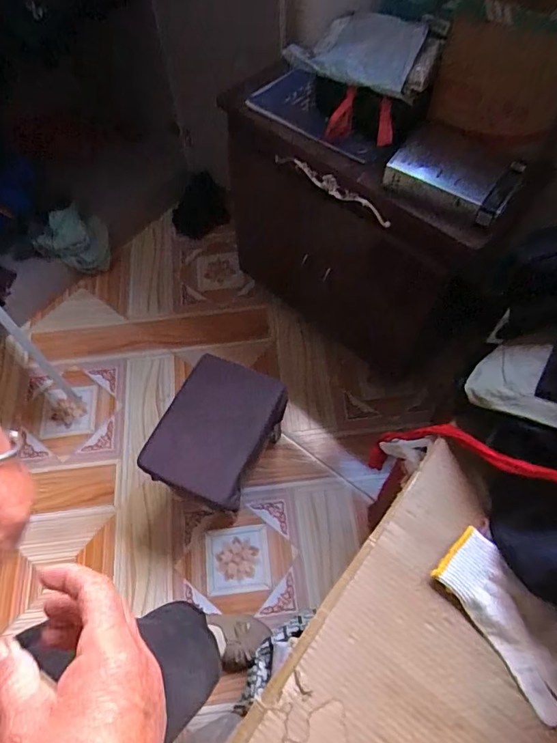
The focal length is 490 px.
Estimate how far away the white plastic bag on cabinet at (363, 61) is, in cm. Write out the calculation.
Endpoints: (284, 49), (406, 83)
True span ≈ 21.3 cm
Apparent span = sqrt((406 - 284)^2 + (83 - 49)^2) = 127 px
Depth = focal length * true span / apparent span = 490 * 21.3 / 127 = 82.2 cm
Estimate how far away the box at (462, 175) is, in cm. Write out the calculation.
Endpoints: (395, 152), (509, 199)
True span ≈ 20.1 cm
Apparent span = sqrt((509 - 395)^2 + (199 - 152)^2) = 123 px
Depth = focal length * true span / apparent span = 490 * 20.1 / 123 = 80.1 cm
